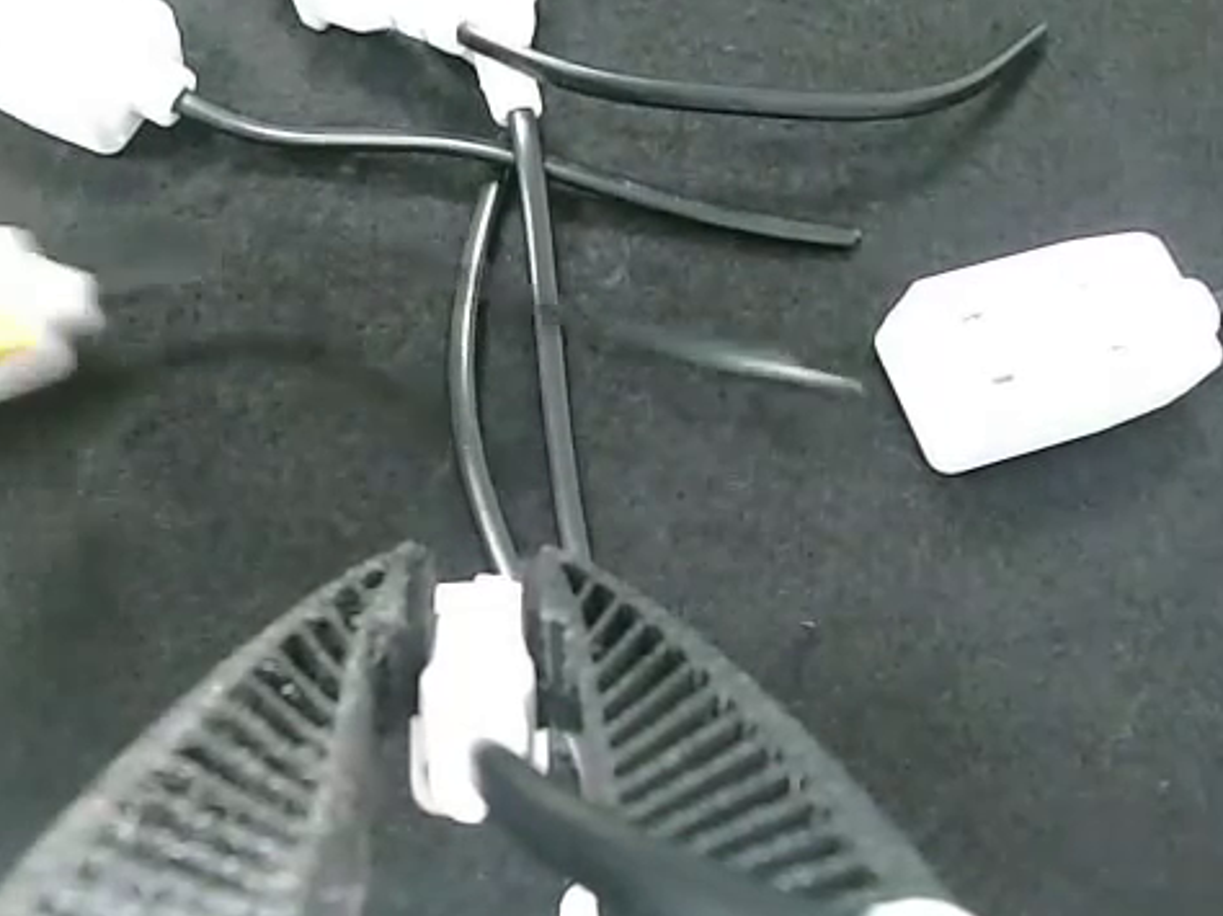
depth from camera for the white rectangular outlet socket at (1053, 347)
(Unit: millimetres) 190 mm
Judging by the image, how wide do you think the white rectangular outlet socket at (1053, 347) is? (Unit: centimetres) 3.2 cm
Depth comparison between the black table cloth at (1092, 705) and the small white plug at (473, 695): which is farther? the black table cloth
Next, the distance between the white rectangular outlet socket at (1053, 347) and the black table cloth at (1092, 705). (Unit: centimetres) 5.7 cm
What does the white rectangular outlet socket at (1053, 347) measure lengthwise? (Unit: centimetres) 5.4 cm
